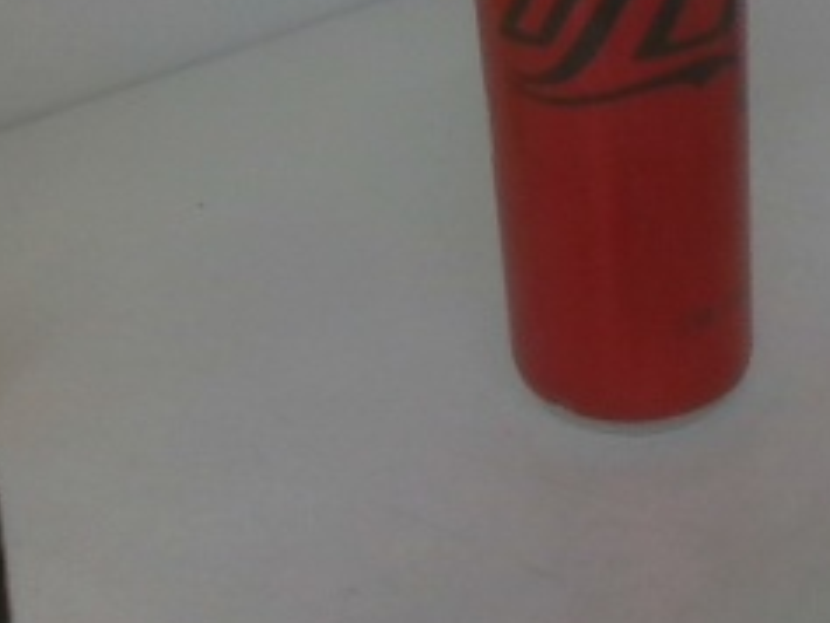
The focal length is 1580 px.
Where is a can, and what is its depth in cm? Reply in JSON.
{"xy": [611, 71], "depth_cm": 30.8}
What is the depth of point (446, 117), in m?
0.52
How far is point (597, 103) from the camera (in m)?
0.31
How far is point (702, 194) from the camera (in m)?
0.33
